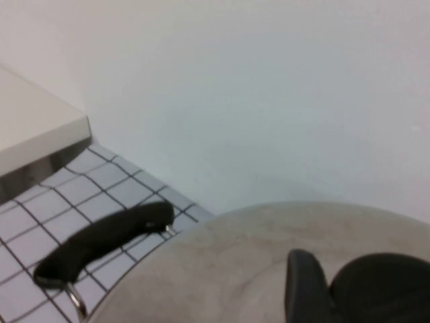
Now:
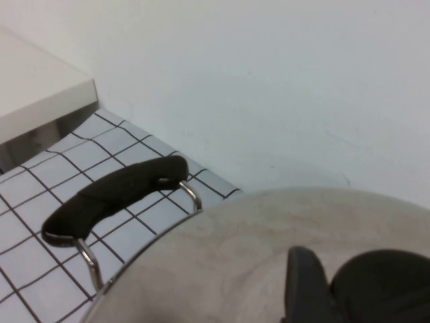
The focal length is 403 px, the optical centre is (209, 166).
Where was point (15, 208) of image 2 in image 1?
[7, 243]
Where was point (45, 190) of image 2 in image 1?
[37, 224]
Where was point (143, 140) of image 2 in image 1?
[134, 176]
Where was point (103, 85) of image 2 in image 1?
[97, 121]
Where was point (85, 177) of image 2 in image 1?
[77, 211]
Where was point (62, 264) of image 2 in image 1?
[52, 298]
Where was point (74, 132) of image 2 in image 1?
[66, 166]
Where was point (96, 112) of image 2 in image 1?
[89, 147]
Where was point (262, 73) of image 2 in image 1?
[246, 116]
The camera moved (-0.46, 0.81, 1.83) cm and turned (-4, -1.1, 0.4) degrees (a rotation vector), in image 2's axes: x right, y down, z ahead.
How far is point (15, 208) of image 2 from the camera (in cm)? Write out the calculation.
Same point in image 1: (7, 243)
Lens distortion: small
Without the rotation = (7, 243) rotated by (4, 1.1, -0.4) degrees = (19, 215)
Parallax in y = 215 - 208 = 7 px, too small to triangulate
Depth ≈ 40.8 cm
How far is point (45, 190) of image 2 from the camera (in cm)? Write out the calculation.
Same point in image 1: (37, 224)
Lens distortion: small
Without the rotation = (37, 224) rotated by (4, 1.1, -0.4) degrees = (48, 196)
Parallax in y = 196 - 190 = 6 px, too small to triangulate
Depth ≈ 42.6 cm
